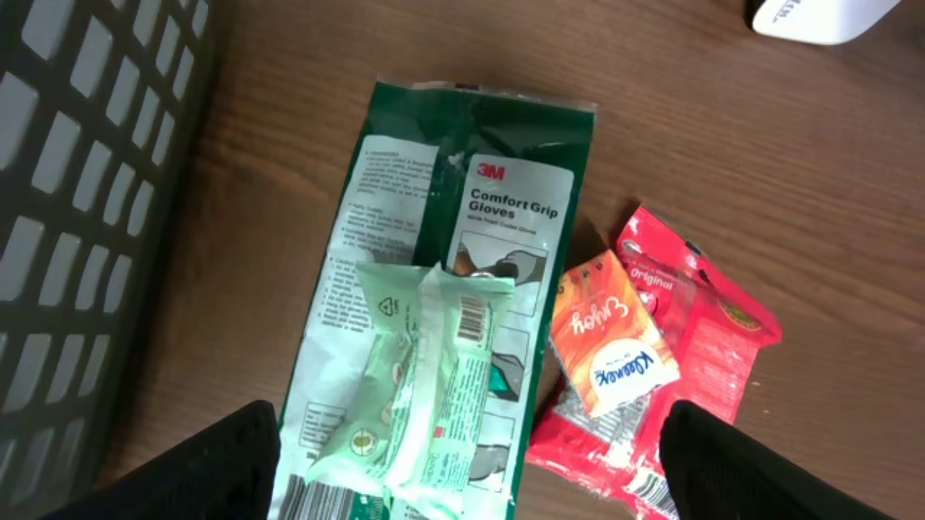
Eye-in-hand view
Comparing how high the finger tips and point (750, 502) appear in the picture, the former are higher.
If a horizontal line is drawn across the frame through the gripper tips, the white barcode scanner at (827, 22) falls above it.
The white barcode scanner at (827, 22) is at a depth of 33.2 centimeters.
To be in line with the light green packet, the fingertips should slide 3.0 centimeters to the left.
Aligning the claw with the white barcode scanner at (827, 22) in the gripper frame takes 25.9 centimeters to the right and 7.9 centimeters up.
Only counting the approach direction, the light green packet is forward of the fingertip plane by 8.5 centimeters.
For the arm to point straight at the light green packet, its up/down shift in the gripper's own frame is 10.1 centimeters down.
